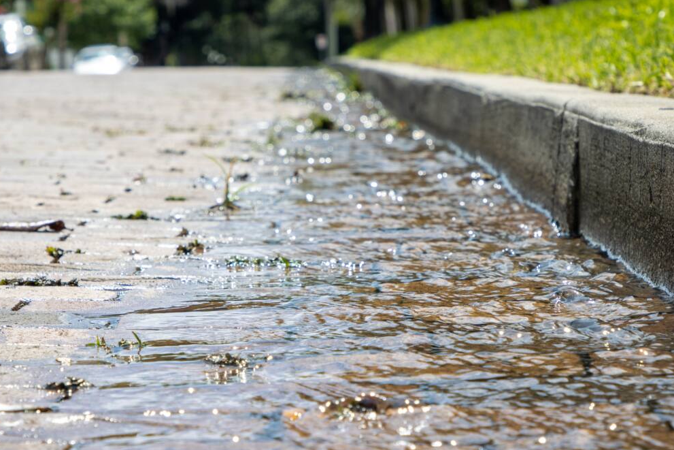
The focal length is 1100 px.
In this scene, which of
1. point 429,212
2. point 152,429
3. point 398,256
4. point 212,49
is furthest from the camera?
point 212,49

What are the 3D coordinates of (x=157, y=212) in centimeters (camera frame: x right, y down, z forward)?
(-80, -5, 493)

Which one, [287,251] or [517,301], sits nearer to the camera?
[517,301]

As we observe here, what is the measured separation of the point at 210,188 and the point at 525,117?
5.38 ft

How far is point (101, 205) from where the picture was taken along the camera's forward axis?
16.6ft

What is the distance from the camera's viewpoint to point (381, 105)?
1292 centimetres

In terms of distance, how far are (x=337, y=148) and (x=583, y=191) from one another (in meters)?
3.72

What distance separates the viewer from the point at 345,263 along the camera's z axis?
388cm

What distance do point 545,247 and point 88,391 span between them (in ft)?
7.12

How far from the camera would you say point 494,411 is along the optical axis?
7.68 feet

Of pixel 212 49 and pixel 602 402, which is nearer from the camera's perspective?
pixel 602 402

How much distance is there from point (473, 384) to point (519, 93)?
124 inches

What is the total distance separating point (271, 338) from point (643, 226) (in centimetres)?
134

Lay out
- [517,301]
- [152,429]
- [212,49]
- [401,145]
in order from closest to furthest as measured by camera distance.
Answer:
[152,429] → [517,301] → [401,145] → [212,49]

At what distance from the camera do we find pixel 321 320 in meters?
3.07

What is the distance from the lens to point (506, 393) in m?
2.45

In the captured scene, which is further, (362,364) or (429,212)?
(429,212)

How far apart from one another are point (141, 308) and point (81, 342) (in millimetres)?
373

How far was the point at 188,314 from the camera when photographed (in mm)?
3137

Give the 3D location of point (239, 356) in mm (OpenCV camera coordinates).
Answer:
(-241, 325, 2724)

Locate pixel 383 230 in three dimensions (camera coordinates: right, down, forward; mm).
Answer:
(191, 22, 4513)

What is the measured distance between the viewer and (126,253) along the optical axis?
158 inches

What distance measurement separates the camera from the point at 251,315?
3129mm
